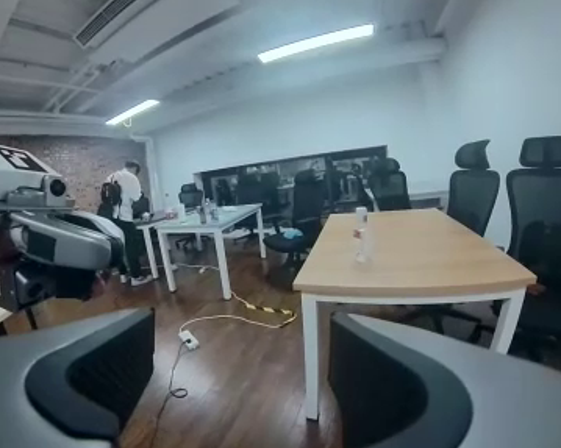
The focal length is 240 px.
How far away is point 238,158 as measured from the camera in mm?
3602

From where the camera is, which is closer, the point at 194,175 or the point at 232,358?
the point at 232,358

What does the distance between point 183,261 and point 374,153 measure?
2878mm

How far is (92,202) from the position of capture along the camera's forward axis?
3.048m

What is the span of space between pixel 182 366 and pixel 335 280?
101.0 centimetres

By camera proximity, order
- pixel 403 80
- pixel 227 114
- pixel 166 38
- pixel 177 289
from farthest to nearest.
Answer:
1. pixel 227 114
2. pixel 403 80
3. pixel 177 289
4. pixel 166 38

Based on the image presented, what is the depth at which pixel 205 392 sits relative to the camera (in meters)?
0.960

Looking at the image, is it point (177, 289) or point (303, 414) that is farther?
point (177, 289)

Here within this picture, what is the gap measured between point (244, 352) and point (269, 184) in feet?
8.734

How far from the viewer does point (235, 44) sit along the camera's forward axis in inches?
85.27

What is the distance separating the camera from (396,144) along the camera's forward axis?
113.63 inches

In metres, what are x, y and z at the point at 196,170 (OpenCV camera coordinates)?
(-1.457, -0.926, 3.854)

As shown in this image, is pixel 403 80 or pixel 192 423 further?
pixel 403 80

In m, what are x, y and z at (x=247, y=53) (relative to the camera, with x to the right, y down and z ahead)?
(-0.342, -2.055, 2.429)

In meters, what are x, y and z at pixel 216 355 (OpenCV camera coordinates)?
(-0.346, 0.756, 1.225)

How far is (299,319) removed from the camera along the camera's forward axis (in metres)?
1.557

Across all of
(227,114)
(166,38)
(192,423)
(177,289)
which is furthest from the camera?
(227,114)

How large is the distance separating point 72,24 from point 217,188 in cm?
307.6

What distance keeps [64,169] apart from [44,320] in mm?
2429

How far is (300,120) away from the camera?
3.205 m

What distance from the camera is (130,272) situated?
2.150 metres

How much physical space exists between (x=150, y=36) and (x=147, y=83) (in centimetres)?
140.9

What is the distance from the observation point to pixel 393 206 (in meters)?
2.053
